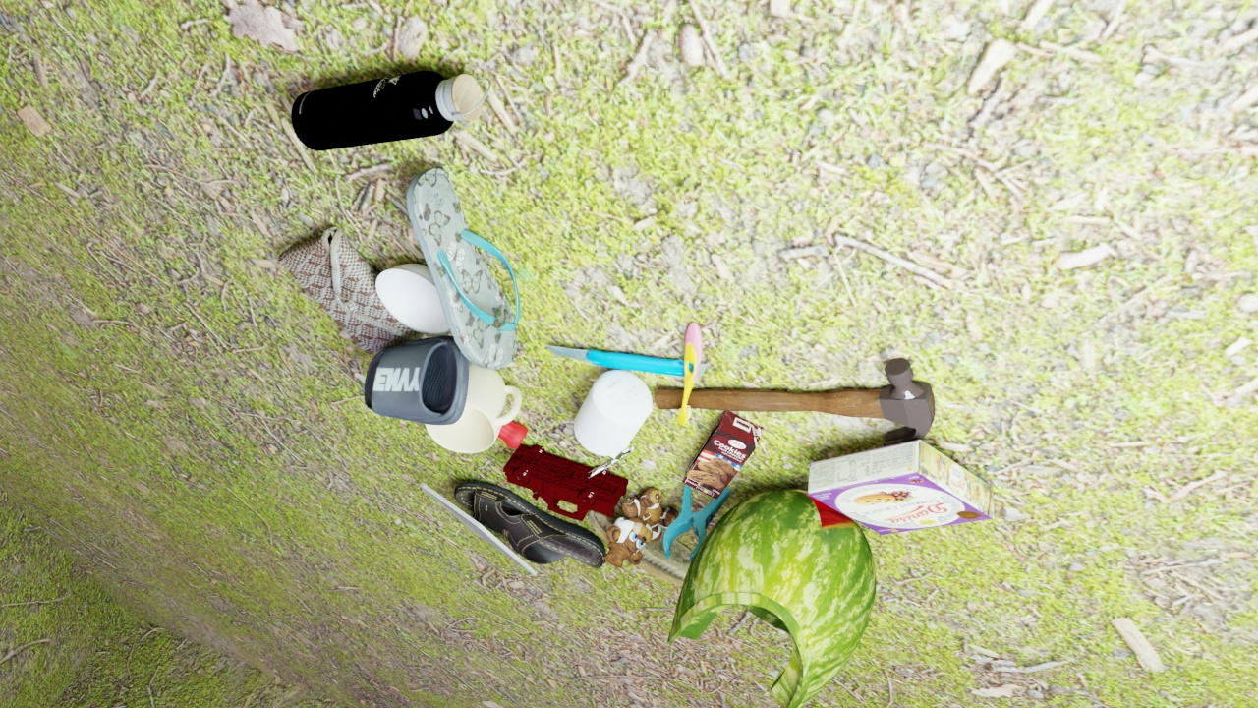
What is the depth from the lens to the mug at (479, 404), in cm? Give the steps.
Opposite edges: (497, 372), (442, 447)
True size across the view ~ 12.3 cm
Apparent size = sqrt((497 - 442)**2 + (447 - 372)**2) = 93 px
Focal length ~ 900 px
Depth = focal length * true size / apparent size = 900 * 12.3 / 93 = 119.0 cm
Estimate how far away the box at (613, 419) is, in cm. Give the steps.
Opposite edges: (635, 374), (589, 452)
True size across the view ~ 11.3 cm
Apparent size = sqrt((635 - 589)**2 + (452 - 374)**2) = 91 px
Depth = focal length * true size / apparent size = 900 * 11.3 / 91 = 111.8 cm
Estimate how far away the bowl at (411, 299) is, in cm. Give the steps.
Opposite edges: (403, 263), (428, 334)
True size across the view ~ 9.2 cm
Apparent size = sqrt((428 - 403)**2 + (334 - 263)**2) = 75 px
Depth = focal length * true size / apparent size = 900 * 9.2 / 75 = 110.4 cm
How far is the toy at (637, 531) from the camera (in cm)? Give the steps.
Opposite edges: (660, 490), (607, 562)
True size across the view ~ 12.5 cm
Apparent size = sqrt((660 - 607)**2 + (562 - 490)**2) = 89 px
Depth = focal length * true size / apparent size = 900 * 12.5 / 89 = 126.4 cm
